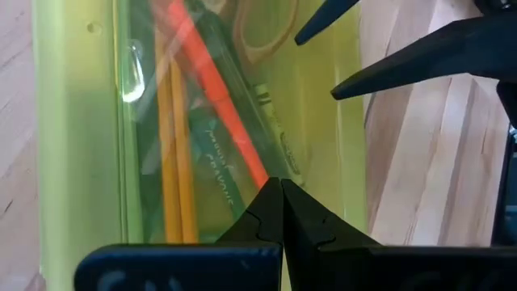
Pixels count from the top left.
the orange pen located at (x=219, y=97) approach depth from the jaw tips ... 50 mm
wrist-cam fingertip alignment to the orange pen located at (x=219, y=97) ... 33 mm to the left, 32 mm up
Cam view up-or-down from the tool axis for the looped scissors handle located at (x=266, y=40) ... Up
the looped scissors handle located at (x=266, y=40) lateral position vs fingertips ... 6 mm to the left
forward gap from the jaw tips along the gripper's axis to the looped scissors handle located at (x=266, y=40) ... 80 mm
